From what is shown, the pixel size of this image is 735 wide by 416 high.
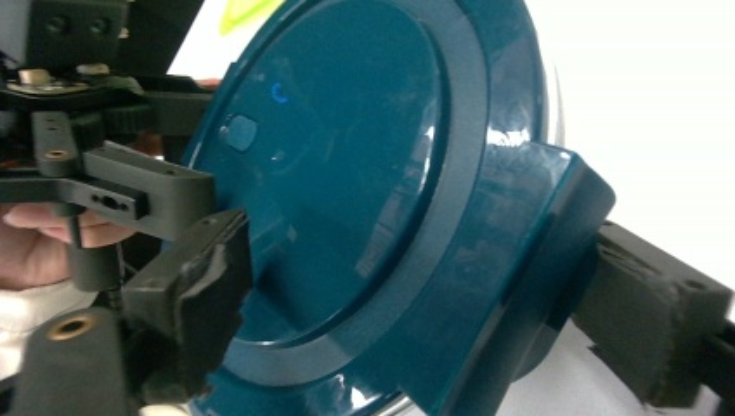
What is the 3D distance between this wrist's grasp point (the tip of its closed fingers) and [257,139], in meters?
0.05

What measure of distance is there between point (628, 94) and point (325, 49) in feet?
0.32

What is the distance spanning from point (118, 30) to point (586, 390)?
230mm

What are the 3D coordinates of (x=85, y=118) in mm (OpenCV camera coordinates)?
(-112, -36, 149)

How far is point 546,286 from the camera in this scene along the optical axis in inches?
2.46

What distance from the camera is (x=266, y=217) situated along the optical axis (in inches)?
3.95

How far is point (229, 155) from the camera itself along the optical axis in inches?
5.10

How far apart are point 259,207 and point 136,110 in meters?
0.11

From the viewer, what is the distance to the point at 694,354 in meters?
0.06

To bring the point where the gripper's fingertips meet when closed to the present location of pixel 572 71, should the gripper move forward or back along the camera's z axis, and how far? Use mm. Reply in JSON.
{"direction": "forward", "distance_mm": 24}

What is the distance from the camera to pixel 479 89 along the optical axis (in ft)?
0.23

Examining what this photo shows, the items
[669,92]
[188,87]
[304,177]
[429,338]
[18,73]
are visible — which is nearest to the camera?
[429,338]

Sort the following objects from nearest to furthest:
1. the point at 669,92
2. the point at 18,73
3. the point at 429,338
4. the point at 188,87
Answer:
the point at 429,338 < the point at 669,92 < the point at 18,73 < the point at 188,87

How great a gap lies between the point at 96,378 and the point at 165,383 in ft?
0.05

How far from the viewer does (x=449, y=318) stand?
0.198 feet

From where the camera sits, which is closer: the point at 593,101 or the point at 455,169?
the point at 455,169

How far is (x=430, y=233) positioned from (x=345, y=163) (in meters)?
0.03

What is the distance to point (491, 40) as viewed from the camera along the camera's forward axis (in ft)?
0.23

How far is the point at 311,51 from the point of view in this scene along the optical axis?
10.8cm

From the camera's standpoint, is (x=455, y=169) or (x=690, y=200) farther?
(x=690, y=200)

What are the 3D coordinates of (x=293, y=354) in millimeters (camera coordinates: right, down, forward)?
(-15, 31, 80)

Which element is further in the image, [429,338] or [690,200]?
[690,200]

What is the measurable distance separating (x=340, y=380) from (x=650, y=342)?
0.05 metres

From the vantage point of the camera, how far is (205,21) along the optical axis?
418 millimetres

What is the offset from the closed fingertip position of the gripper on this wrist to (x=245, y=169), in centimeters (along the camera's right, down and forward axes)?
(-4.7, -2.1, 0.7)

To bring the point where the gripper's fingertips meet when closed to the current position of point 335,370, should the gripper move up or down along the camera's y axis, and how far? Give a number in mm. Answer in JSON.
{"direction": "down", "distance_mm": 23}

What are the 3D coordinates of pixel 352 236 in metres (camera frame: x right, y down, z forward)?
(-0.003, 0.006, 0.078)
